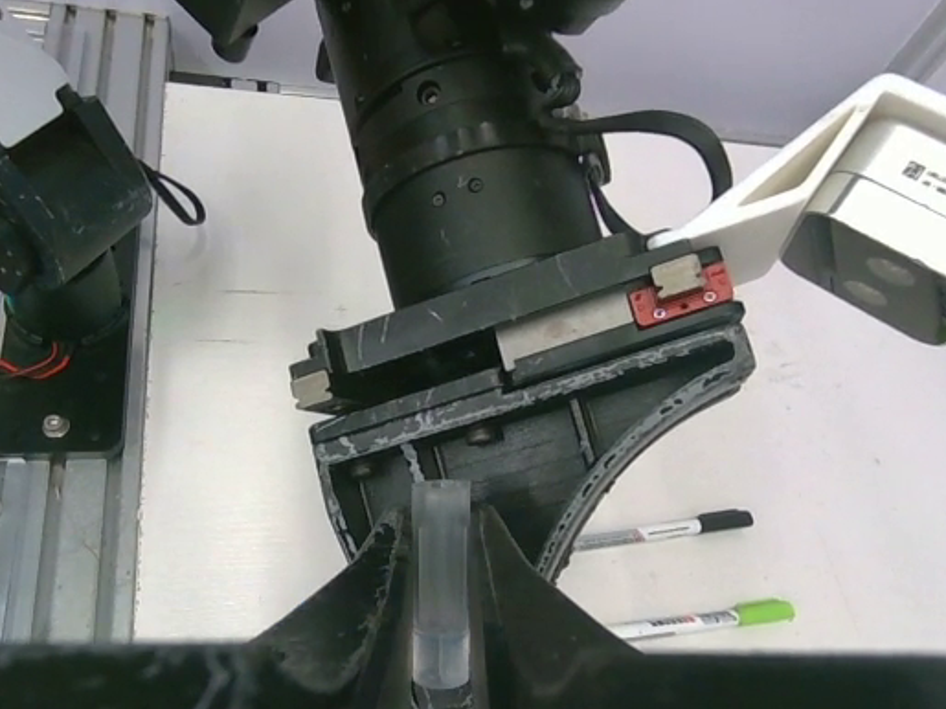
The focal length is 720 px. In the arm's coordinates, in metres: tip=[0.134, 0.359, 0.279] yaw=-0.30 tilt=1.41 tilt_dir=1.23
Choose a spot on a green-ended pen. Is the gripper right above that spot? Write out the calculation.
Green-ended pen: pixel (761, 610)
Spot straight below the gripper: (444, 521)
Offset right in the image ≈ 0.260 m
Offset up in the image ≈ 0.069 m (measured parallel to the ground, though from here the point appears below the landing spot)
Image right, in the arm's axes = (cos(yaw), sin(yaw)) = (cos(-0.30), sin(-0.30)) = (0.955, -0.296)
Image up, in the arm's axes = (-sin(yaw), cos(yaw)) = (0.296, 0.955)
Move = offset right × image right + offset up × image up = 0.260 × (0.955, -0.296) + 0.069 × (0.296, 0.955) = (0.269, -0.011) m
New position = tip + move = (0.134, 0.359) + (0.269, -0.011) = (0.403, 0.348) m
Length of the move = √(0.269² + (-0.011)²) = 0.269 m
Lined up (within 0.02 m)? 0.269 ≥ 0.02, so no
